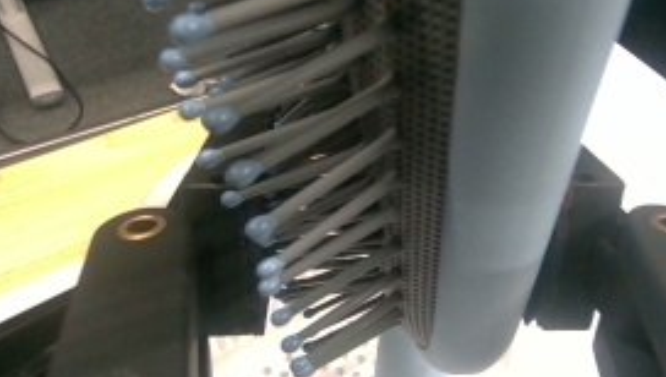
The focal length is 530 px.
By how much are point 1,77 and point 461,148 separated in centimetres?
146.0

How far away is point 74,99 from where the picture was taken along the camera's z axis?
49.14 inches

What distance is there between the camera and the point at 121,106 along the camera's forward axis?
4.102 ft

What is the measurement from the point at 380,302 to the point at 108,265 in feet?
0.142

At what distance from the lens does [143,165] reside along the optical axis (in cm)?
34.2

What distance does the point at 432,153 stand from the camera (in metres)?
0.069

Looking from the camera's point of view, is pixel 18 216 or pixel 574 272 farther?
pixel 18 216

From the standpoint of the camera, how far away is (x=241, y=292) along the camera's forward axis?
8.6 cm

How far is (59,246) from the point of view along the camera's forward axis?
30.3 cm

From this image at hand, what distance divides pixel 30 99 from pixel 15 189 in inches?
41.28

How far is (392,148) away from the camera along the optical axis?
0.073 meters

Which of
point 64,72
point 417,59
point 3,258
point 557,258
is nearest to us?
point 417,59

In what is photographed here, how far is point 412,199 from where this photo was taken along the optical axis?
77 mm

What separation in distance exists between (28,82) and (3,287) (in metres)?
1.104

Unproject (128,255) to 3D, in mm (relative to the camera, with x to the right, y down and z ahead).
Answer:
(-28, 9, 74)

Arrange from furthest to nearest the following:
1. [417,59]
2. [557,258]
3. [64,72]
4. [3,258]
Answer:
[64,72], [3,258], [557,258], [417,59]

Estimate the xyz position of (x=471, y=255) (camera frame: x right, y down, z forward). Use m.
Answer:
(0.020, 0.010, 0.076)

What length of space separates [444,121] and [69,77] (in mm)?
1404

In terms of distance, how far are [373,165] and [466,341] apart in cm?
3.5

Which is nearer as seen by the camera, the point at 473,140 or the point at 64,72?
the point at 473,140

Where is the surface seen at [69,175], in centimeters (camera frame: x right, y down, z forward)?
(-16.3, -0.8, 33.4)

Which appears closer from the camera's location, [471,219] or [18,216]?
[471,219]

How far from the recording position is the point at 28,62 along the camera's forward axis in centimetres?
125.9
